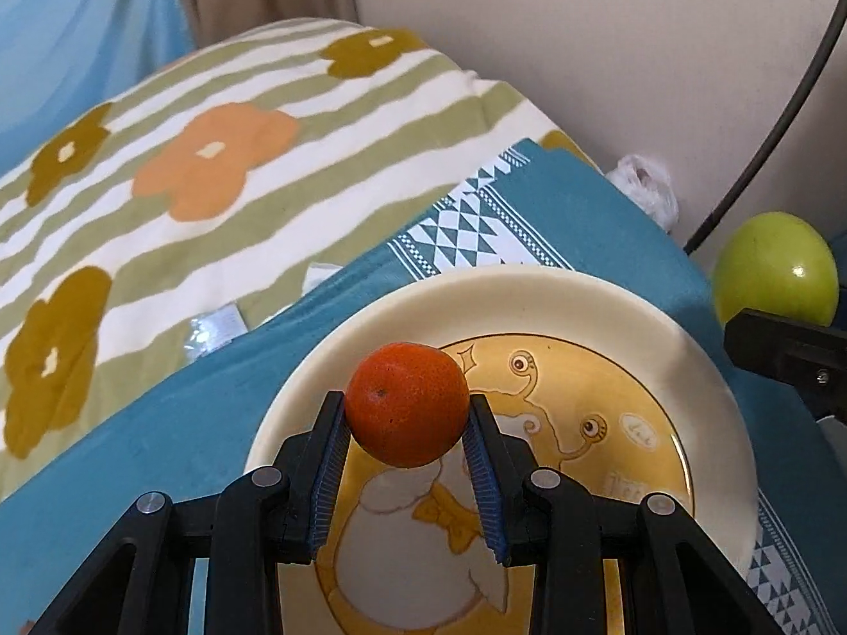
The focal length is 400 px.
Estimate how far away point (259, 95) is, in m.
0.61
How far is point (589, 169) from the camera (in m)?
0.23
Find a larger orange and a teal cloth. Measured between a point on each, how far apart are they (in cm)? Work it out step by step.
Larger orange: at (408, 395), depth ≈ 9.9 cm
Teal cloth: at (183, 438), depth ≈ 15.3 cm
Gap across the image ≈ 11.0 cm
Depth gap = 15.3 − 9.9 = 5.4 cm
Distance = √(gap across the image² + depth gap²) = √(11.0² + 5.4²) = 12.3 cm
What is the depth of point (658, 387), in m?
0.15
